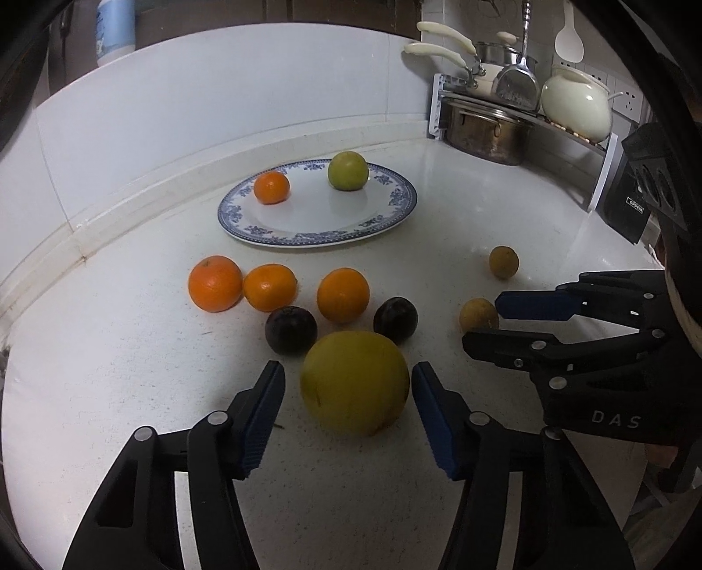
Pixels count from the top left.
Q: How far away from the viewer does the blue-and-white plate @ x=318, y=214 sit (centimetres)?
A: 25.9 centimetres
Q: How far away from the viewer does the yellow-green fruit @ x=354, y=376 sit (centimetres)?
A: 9.7 centimetres
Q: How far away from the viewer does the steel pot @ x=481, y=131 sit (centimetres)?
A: 40.6 centimetres
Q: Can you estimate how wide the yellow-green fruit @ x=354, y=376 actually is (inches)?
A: 1.8 inches
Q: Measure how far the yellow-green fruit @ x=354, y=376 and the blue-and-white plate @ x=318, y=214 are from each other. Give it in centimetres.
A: 20.0 centimetres
